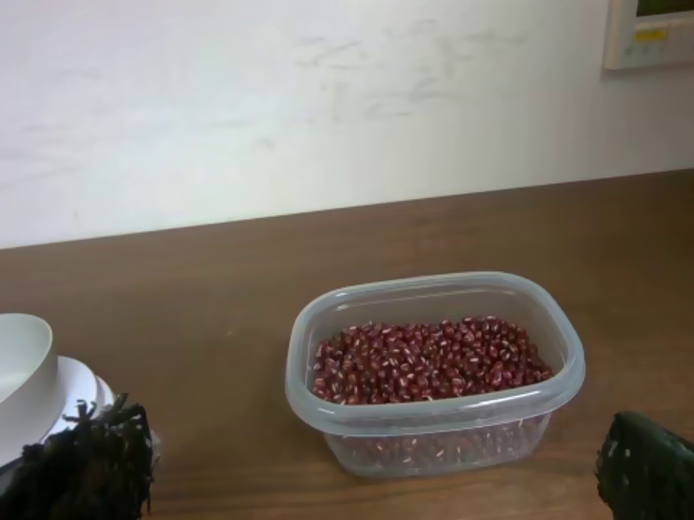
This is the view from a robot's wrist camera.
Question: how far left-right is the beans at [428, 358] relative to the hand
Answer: 28 mm to the right

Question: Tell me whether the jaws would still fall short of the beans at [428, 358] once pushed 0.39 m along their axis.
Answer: no

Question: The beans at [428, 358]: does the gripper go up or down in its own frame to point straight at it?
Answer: down

